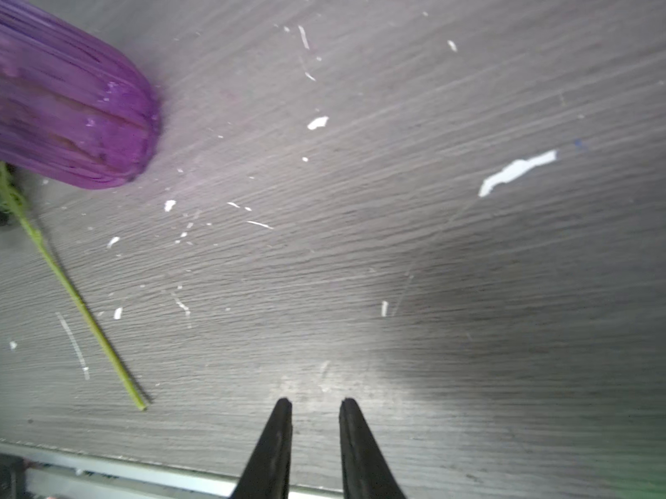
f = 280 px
Operator: Say whether the spot at pixel (468, 186) sits closer to the lens than the spot at pixel (3, 424) does.
Robot: Yes
Operator: For the spot at pixel (138, 250) and the spot at pixel (509, 400), which is farther from the camera?
Robot: The spot at pixel (138, 250)
Operator: Length of the straight line joining the spot at pixel (468, 186) and the spot at pixel (95, 182)? (in meters)
Robot: 0.265 meters
